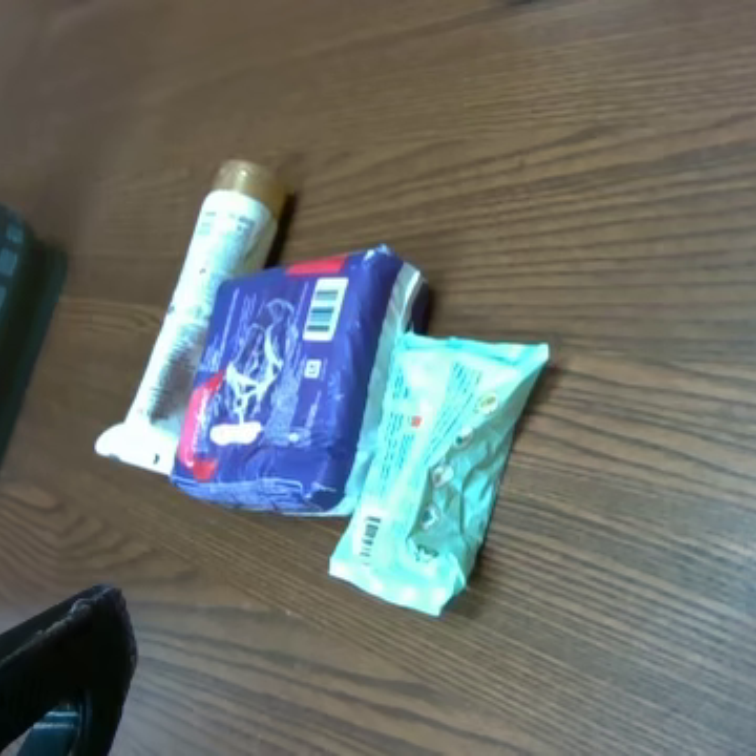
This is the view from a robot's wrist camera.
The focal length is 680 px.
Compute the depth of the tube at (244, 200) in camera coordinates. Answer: 421 mm
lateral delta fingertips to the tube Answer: left: 133 mm
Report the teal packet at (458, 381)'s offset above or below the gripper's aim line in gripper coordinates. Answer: down: 60 mm
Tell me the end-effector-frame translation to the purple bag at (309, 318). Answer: left: 73 mm / down: 43 mm / forward: 244 mm
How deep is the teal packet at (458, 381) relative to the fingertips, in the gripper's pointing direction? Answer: 209 mm
